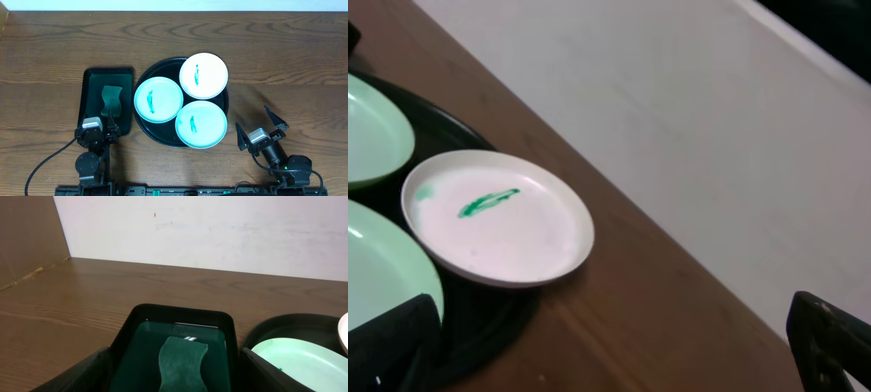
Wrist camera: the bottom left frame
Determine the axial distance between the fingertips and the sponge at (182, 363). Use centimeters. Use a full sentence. In the gripper's forward direction, the gap from the tips to the sponge at (182, 363) measures 11.1 cm.
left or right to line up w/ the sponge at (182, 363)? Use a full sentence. Aligning the TCP with the sponge at (182, 363) requires a shift to the right.
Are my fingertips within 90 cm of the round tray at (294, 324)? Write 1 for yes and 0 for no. 1
